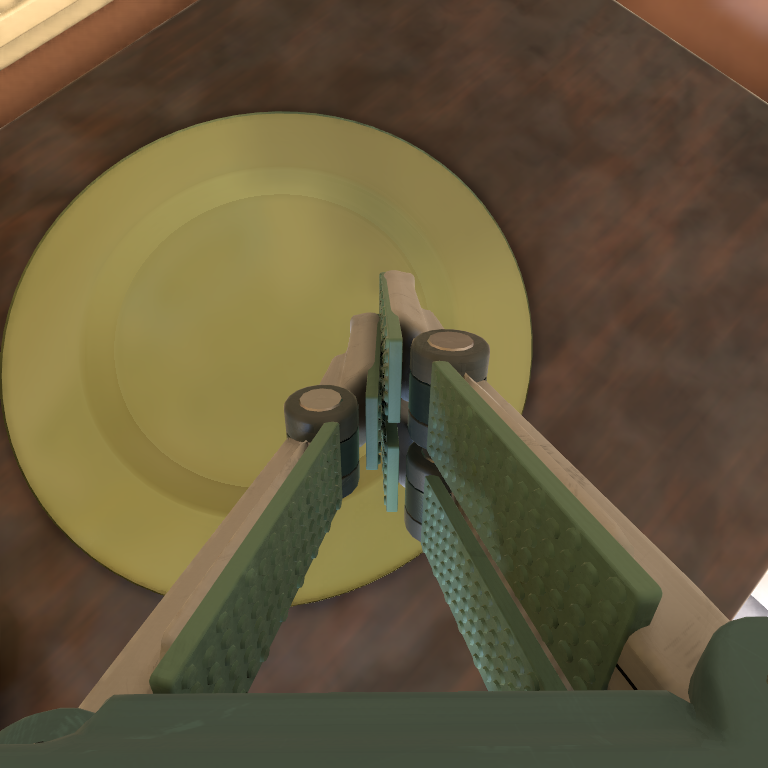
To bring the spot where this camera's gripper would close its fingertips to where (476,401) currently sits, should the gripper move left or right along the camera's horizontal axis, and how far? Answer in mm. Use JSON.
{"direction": "right", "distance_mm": 19}

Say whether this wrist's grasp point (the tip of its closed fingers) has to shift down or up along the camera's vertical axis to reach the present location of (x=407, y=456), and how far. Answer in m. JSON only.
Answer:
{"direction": "down", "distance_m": 0.028}

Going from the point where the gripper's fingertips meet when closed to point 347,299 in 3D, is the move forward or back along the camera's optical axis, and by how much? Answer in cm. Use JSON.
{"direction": "forward", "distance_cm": 10.3}

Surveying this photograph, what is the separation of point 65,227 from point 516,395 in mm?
286

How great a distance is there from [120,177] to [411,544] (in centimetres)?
28.3

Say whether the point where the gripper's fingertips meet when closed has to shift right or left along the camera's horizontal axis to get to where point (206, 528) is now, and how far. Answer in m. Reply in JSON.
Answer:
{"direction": "left", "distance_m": 0.090}

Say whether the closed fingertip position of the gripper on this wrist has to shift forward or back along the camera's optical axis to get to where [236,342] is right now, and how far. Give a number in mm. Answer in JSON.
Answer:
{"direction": "forward", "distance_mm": 94}

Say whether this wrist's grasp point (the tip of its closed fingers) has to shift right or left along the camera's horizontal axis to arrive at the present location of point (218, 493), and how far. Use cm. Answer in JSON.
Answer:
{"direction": "left", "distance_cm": 8.6}

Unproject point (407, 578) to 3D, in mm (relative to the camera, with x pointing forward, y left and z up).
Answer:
(242, -12, -102)

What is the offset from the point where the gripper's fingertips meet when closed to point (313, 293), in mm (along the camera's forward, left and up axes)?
(103, 42, 47)

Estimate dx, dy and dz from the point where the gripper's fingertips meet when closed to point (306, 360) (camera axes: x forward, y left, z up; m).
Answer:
(0.092, 0.044, 0.006)

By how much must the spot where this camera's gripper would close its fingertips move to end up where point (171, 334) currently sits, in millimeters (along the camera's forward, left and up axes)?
(95, 123, 21)

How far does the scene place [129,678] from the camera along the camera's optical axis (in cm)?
6.7

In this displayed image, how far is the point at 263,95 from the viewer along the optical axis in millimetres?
325

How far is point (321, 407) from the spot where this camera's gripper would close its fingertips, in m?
0.060

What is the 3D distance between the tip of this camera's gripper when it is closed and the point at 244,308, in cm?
13.5

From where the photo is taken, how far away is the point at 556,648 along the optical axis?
0.235ft

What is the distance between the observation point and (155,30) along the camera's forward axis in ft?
1.113

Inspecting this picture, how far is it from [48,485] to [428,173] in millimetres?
281

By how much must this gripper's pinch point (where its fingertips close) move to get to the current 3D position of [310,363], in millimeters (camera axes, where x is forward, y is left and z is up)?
(92, 42, 4)
